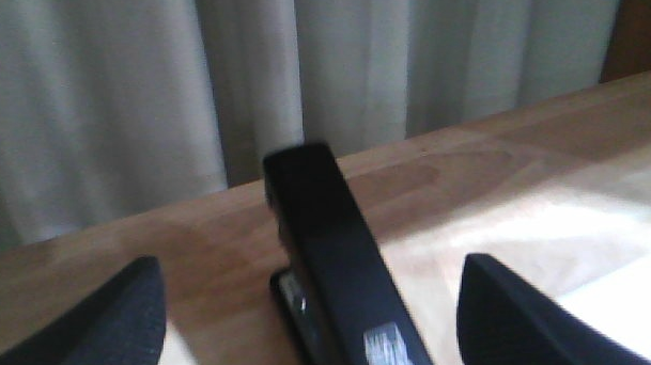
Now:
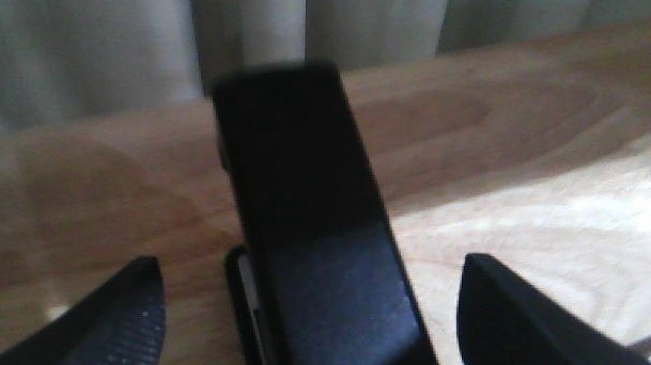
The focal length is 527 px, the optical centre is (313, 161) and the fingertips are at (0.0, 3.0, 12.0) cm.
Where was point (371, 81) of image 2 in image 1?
[354, 162]
